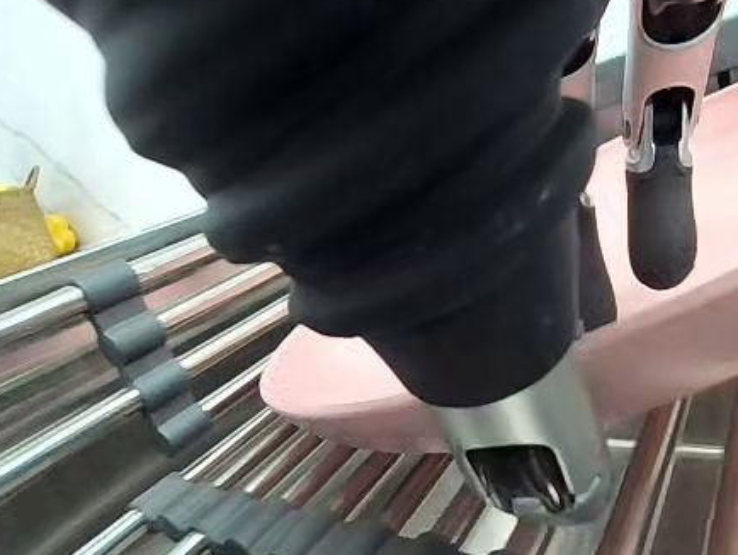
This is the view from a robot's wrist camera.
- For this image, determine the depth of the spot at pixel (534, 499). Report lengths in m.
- 0.085 metres
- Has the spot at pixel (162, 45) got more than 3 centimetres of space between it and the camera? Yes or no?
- yes
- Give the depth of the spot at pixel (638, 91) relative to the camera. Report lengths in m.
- 0.144 metres
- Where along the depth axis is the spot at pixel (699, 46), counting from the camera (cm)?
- 13.2 centimetres
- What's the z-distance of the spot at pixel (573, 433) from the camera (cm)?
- 8.2 centimetres
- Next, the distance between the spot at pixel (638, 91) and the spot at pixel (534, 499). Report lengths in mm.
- 113 millimetres
